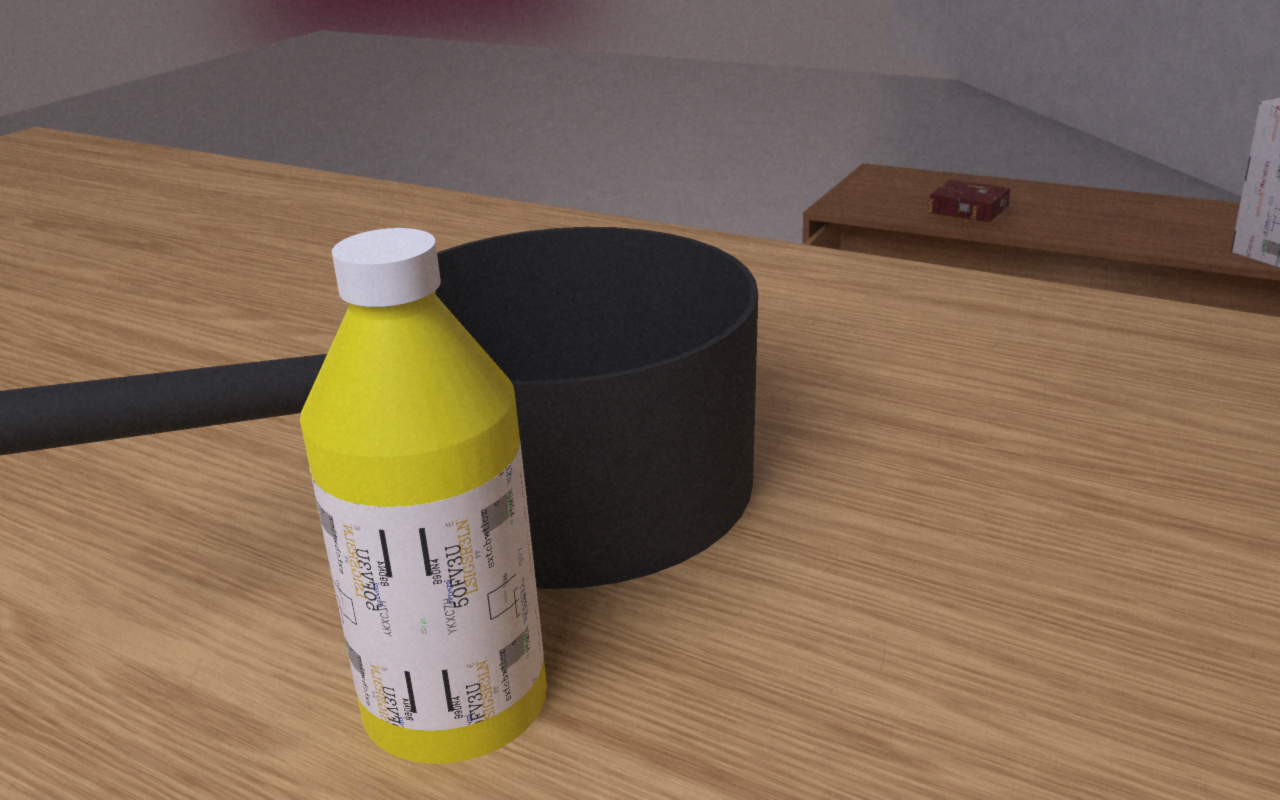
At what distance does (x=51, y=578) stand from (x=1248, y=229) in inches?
52.64

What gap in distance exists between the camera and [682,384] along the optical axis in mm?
456

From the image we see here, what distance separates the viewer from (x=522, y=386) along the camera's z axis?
17.24 inches

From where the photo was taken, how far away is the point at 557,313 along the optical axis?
0.603 m

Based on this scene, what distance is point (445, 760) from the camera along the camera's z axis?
15.76 inches

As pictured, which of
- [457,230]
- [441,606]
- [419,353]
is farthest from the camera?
[457,230]

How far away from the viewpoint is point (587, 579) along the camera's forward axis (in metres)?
0.482

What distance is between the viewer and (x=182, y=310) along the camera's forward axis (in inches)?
30.09

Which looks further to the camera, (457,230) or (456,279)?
(457,230)

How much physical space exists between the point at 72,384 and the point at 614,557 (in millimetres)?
209

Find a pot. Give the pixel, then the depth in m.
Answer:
(584, 441), 0.450 m

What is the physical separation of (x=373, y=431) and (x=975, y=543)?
0.888ft

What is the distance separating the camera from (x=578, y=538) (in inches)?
18.56

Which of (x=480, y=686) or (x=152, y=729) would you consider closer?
(x=480, y=686)

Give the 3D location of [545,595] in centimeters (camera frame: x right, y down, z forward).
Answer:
(-3.8, 7.9, 48.0)

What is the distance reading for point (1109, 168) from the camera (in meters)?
3.557

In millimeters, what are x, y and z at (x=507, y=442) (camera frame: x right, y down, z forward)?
(-41, 13, 368)
